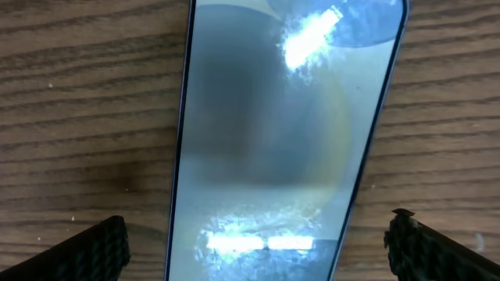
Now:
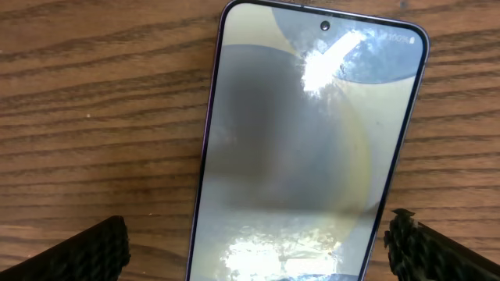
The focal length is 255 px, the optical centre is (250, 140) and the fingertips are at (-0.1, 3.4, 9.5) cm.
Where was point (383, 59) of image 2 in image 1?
[364, 22]
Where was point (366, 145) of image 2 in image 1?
[346, 111]
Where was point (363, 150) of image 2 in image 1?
[343, 117]
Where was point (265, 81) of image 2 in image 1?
[243, 46]
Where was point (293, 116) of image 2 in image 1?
[273, 82]
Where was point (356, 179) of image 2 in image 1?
[335, 148]
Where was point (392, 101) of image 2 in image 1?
[372, 66]
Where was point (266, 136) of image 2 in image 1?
[245, 104]
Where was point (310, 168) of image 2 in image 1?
[290, 138]
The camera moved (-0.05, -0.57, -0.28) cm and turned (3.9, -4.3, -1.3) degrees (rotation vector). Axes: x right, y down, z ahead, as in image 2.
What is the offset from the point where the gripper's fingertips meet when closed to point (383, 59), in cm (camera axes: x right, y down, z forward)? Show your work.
Same point in image 1: (364, 22)
Lens distortion: small
With the camera's turn undone = (364, 22) rotated by (-3.9, 4.3, 1.3) degrees = (387, 41)
Shift in y = 41 - 59 = -18 px
Pixels from centre = 41 - 140 = -99 px
Depth = (focal length * move down - pixels from centre * move ahead) / shift = (255 * (-0.57) - (-99) * (-0.28)) / (-18) = (-145.35 - 27.72) / (-18) = -173.07 / (-18) = 9.6 cm
Right of the camera = (x - centre x) * depth / focal length = (383 - 250) * 9.6 / 255 = 5.0 cm
Down from the camera = (y - centre y) * depth / focal length = (59 - 140) * 9.6 / 255 = -3.0 cm
Offset = (right, down, depth) - fingertips = (5.0, -3.0, 9.6) - (-0.1, 3.4, 9.5) = (5.1, -6.4, 0.1) cm
Between the fingers? no
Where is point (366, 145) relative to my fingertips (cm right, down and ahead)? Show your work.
Same point in image 1: (346, 111)
Lens distortion: small
With the camera's turn undone = (346, 111) rotated by (-3.9, 4.3, 1.3) degrees = (368, 130)
Shift in y = 130 - 145 = -15 px
Pixels from centre = 130 - 140 = -10 px
Depth = (focal length * move down - pixels from centre * move ahead) / shift = (255 * (-0.57) - (-10) * (-0.28)) / (-15) = (-145.35 - 2.8) / (-15) = -148.15 / (-15) = 9.9 cm
Right of the camera = (x - centre x) * depth / focal length = (366 - 250) * 9.9 / 255 = 4.5 cm
Down from the camera = (y - centre y) * depth / focal length = (145 - 140) * 9.9 / 255 = 0.2 cm
Offset = (right, down, depth) - fingertips = (4.5, 0.2, 9.9) - (-0.1, 3.4, 9.5) = (4.6, -3.2, 0.4) cm
Between the fingers? no
